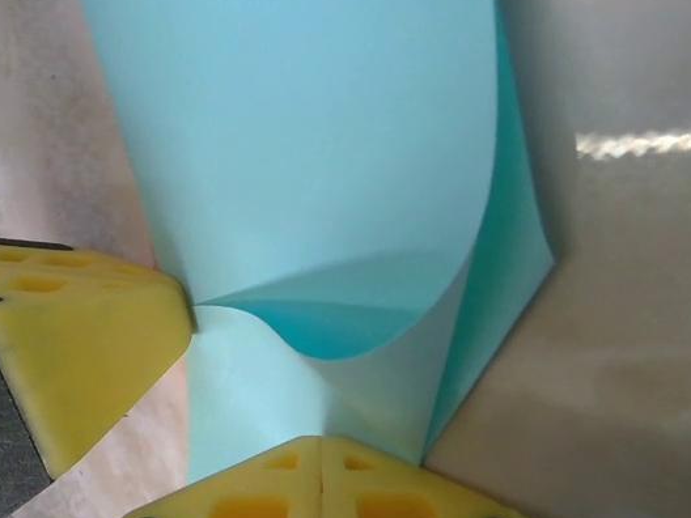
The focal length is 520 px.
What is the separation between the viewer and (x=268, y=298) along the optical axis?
0.094 meters

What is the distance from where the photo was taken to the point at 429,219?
0.220 ft

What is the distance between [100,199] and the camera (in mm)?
136

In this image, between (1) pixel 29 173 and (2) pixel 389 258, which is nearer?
(2) pixel 389 258

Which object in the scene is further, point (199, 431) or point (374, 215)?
point (199, 431)

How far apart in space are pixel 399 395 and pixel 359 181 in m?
0.032

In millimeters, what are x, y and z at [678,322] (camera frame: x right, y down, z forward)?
(32, 6, 50)

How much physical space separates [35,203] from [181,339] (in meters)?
0.103

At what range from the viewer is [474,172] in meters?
0.061

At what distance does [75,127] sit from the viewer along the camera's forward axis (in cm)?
13.6

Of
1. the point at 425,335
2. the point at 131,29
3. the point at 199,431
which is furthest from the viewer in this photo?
the point at 199,431

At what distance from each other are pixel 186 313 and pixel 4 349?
0.130 ft

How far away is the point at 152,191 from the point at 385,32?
0.070 metres

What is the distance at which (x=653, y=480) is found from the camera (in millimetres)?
55

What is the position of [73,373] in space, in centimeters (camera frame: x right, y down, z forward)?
(-4.8, 2.0, 8.8)

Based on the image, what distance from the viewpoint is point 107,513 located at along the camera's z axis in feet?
0.691

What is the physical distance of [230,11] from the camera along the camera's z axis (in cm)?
8.3

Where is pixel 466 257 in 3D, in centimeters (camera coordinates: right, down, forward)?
(1.5, 0.0, 6.4)

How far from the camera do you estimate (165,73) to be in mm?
100

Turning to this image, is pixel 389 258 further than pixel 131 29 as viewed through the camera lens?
No

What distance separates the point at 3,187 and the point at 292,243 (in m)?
0.173

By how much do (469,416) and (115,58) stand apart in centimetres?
10.3

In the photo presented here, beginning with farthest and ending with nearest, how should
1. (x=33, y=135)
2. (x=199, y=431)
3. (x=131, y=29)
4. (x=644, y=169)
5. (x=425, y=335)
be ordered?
(x=33, y=135) > (x=199, y=431) > (x=131, y=29) > (x=425, y=335) > (x=644, y=169)
